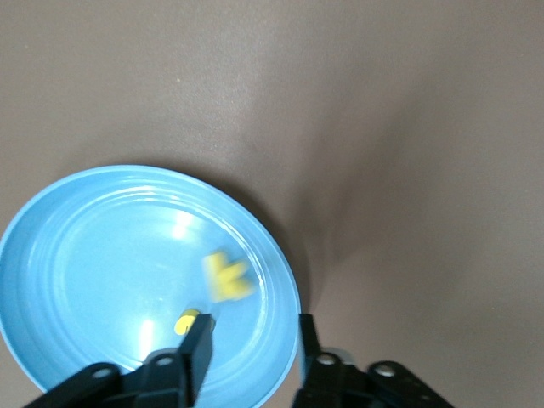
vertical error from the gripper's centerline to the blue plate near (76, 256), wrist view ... 0.024 m up
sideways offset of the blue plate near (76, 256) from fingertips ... 0.124 m left
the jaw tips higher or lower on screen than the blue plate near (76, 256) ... lower
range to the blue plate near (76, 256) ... 0.221 m
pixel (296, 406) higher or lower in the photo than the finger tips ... lower
